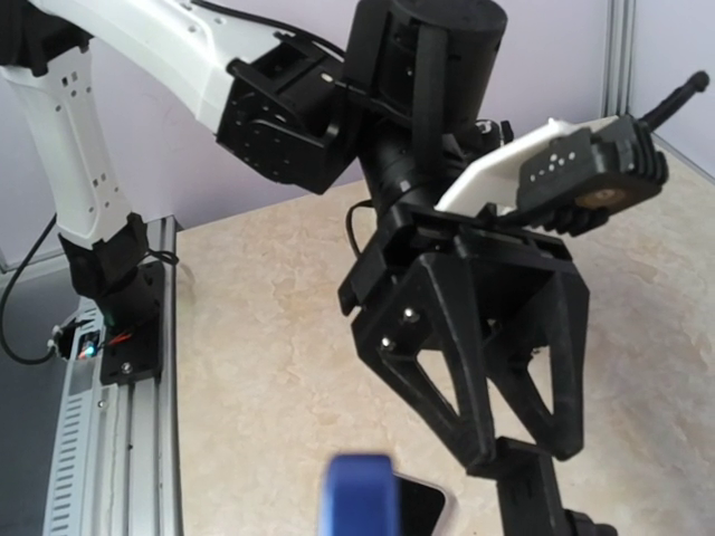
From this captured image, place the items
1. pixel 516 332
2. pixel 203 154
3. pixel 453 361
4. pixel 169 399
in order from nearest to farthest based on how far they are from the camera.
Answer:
pixel 453 361, pixel 516 332, pixel 169 399, pixel 203 154

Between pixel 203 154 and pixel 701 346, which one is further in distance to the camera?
pixel 203 154

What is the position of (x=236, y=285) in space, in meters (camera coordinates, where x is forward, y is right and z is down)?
(0.679, -0.140, 0.020)

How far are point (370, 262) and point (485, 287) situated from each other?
2.02 inches

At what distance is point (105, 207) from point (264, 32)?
0.903ft

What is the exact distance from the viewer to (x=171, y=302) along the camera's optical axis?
67.1cm

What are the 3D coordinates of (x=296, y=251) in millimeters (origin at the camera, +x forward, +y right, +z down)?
(709, -69, -21)

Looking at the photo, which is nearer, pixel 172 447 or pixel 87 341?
pixel 172 447

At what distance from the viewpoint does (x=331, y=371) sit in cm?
54.9

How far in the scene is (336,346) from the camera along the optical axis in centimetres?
57.4

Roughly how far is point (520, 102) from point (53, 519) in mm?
837

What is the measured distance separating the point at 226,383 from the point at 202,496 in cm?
12.6

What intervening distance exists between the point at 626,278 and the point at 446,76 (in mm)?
425

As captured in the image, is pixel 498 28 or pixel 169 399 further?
pixel 169 399

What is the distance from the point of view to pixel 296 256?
703 mm

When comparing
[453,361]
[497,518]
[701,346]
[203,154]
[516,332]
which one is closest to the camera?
[453,361]

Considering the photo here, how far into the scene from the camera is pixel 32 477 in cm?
49.6

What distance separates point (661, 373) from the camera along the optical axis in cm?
47.7

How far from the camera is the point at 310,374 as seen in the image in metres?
0.55

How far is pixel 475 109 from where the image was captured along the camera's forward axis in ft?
0.91

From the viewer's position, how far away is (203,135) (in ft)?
2.54

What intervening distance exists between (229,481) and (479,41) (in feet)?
1.32

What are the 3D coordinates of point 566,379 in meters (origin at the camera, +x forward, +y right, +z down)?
(0.231, 0.091, 0.047)
